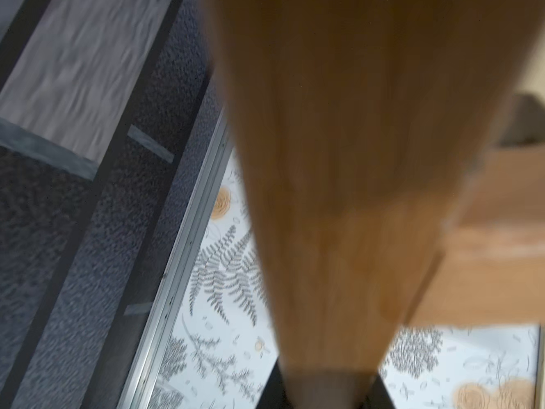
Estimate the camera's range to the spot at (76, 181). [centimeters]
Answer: 26.2 centimeters.
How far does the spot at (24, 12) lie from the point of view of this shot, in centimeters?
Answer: 20.5 centimeters.
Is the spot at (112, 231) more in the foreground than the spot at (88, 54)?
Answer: No.
